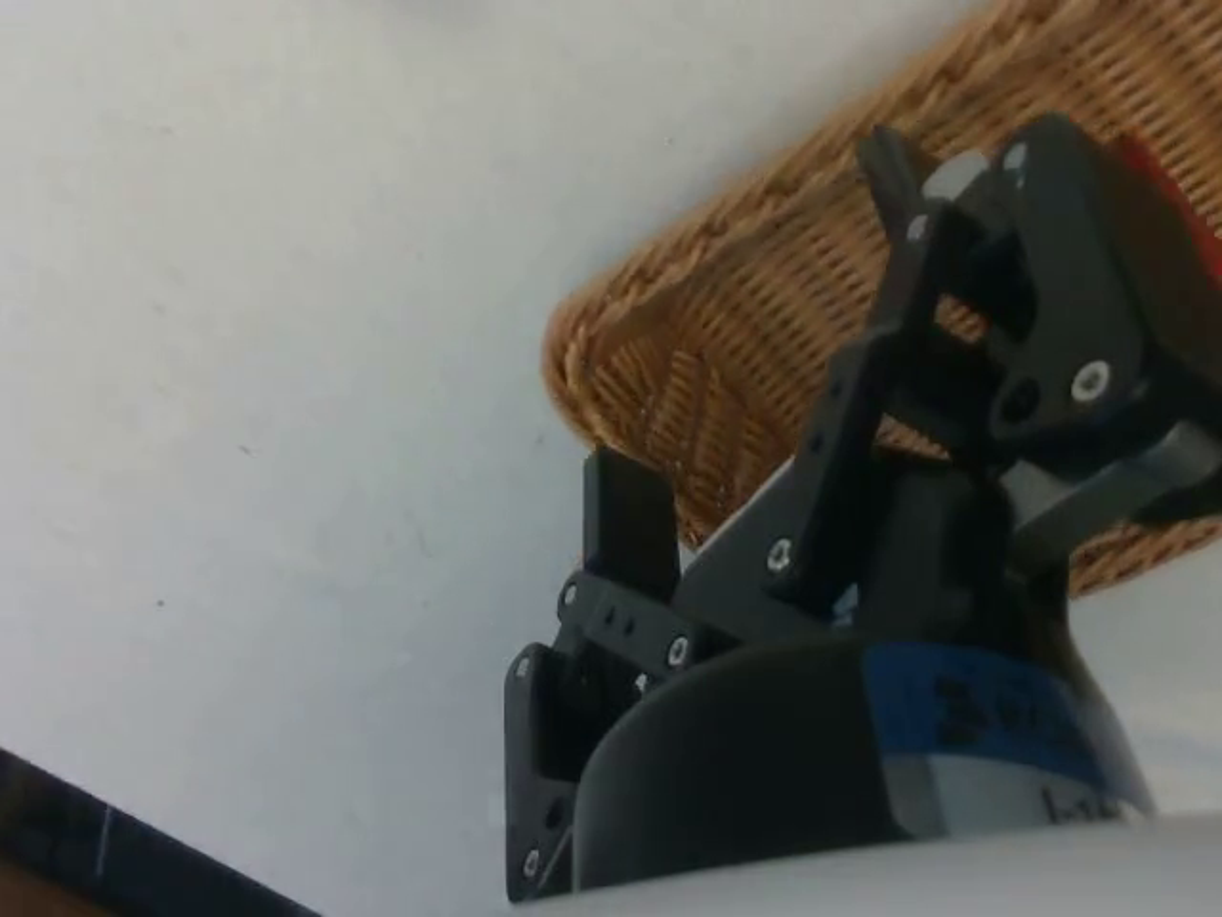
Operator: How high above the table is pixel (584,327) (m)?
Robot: Roughly 0.060 m
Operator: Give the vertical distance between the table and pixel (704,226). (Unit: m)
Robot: Roughly 0.059 m
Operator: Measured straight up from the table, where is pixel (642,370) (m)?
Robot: Roughly 0.038 m
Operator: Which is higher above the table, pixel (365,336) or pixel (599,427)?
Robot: Pixel (599,427)
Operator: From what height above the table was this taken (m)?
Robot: Roughly 0.358 m
